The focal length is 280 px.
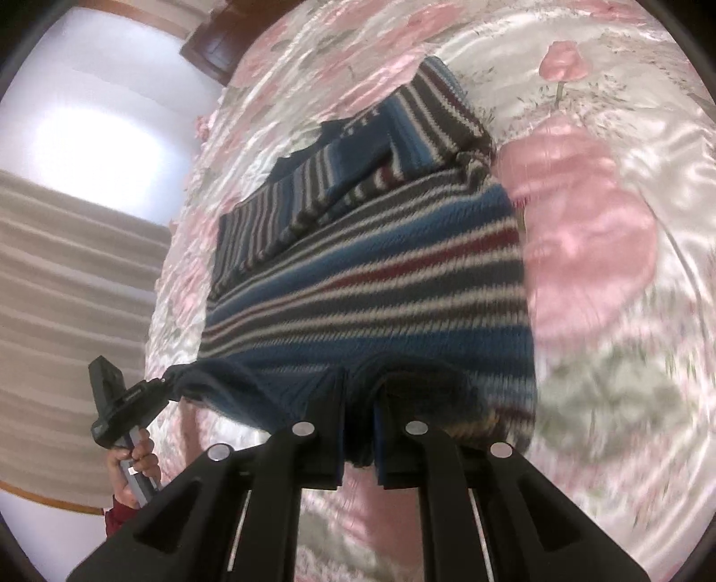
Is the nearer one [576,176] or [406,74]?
[576,176]

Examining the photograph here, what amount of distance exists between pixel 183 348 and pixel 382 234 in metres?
0.51

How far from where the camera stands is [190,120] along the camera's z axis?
139.3 cm

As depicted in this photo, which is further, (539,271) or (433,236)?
(433,236)

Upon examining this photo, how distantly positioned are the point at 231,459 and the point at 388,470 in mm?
45

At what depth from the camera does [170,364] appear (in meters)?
0.54

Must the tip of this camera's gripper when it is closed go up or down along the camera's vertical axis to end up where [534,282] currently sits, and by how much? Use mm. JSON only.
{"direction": "up", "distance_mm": 50}

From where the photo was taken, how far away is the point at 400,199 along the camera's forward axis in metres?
0.24

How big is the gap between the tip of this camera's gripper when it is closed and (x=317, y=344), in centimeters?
13.6

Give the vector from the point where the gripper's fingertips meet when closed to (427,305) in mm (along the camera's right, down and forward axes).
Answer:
(49, -36, 63)

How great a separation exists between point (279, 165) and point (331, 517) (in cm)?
52.7

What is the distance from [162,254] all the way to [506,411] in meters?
1.55

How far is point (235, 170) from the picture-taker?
60.6cm

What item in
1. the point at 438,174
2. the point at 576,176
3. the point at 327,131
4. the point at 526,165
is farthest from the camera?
the point at 327,131

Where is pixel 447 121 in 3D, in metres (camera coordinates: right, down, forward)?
(0.082, -0.167, 0.200)

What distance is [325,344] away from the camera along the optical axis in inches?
9.95

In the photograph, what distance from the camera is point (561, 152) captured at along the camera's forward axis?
0.14 m

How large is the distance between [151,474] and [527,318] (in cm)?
46.3

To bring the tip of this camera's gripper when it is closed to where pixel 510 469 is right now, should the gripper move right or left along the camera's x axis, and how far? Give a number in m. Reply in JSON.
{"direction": "right", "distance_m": 0.040}

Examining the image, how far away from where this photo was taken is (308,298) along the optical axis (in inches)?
11.43

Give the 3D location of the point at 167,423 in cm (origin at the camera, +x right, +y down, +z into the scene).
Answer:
(-45.1, 28.2, 48.8)

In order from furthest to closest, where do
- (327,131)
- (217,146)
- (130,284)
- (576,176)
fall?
1. (130,284)
2. (217,146)
3. (327,131)
4. (576,176)

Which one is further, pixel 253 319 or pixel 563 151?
pixel 253 319

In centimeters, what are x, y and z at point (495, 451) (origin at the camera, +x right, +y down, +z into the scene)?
(3.9, 4.2, 6.3)

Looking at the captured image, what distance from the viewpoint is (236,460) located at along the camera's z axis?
0.215 ft

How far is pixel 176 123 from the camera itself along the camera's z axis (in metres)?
1.31

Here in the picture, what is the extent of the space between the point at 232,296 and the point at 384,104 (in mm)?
366
